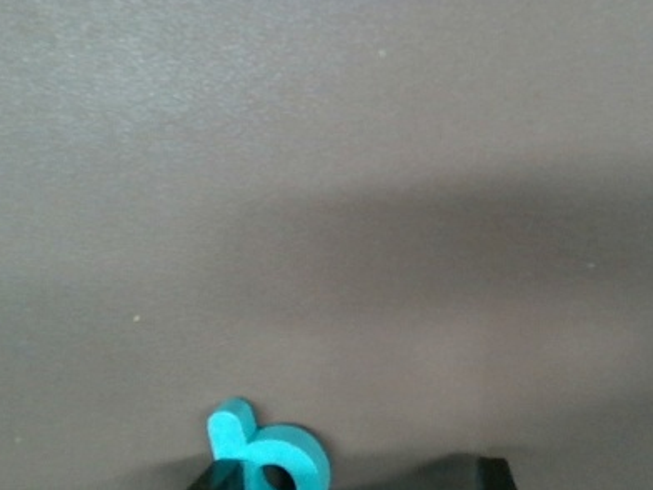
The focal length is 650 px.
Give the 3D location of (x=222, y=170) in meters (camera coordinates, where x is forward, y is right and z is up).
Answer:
(0.151, -0.023, 0.017)

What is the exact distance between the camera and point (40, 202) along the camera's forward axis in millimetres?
157

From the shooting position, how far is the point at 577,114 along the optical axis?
0.140 meters

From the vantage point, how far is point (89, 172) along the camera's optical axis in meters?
0.155

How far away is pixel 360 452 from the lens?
158 mm

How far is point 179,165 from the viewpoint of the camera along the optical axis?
0.500 ft

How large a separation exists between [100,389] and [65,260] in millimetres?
32

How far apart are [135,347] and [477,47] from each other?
0.106 metres

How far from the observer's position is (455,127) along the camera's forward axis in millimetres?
144

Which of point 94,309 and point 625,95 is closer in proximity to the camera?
point 625,95

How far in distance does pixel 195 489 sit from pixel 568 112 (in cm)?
11.7

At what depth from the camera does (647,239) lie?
14.2cm

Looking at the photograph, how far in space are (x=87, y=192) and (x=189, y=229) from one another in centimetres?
2.5

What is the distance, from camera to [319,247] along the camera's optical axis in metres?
0.151

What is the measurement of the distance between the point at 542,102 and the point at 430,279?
0.156 ft

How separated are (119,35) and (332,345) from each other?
0.279 feet

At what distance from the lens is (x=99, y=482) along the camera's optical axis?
0.546 ft

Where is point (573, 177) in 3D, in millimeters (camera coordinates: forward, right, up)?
(142, 57, 16)

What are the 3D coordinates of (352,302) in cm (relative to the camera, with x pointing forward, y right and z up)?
(15.2, 0.6, -1.4)
